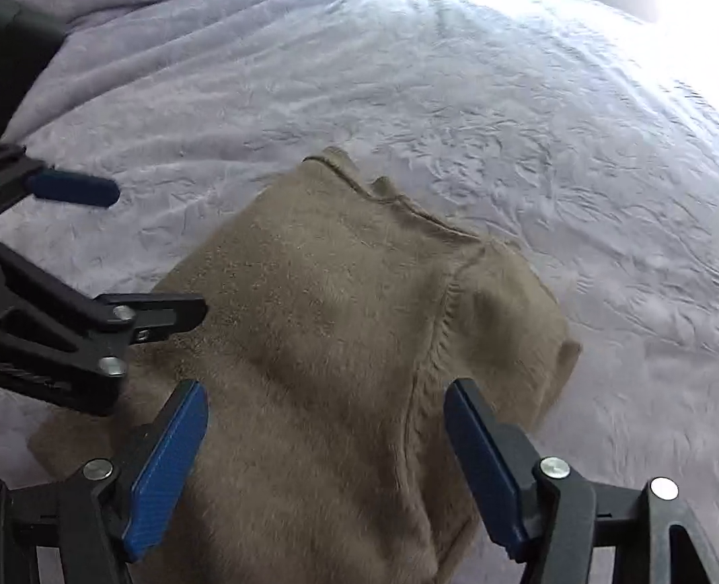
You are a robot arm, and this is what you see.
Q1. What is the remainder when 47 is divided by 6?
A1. 5

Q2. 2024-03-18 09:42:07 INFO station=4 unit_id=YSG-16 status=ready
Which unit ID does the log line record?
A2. YSG-16

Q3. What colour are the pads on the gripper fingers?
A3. The pads are dark blue.

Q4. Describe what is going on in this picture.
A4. A brown knitted garment lies partly folded on a pale, textured fabric surface. Black gripper parts with blue pads reach in from the left side and the bottom of the view. Bright light falls on the fabric at the upper right.

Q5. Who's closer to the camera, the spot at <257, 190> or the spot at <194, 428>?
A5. spot at <194, 428>

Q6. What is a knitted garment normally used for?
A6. Wearing to keep warm

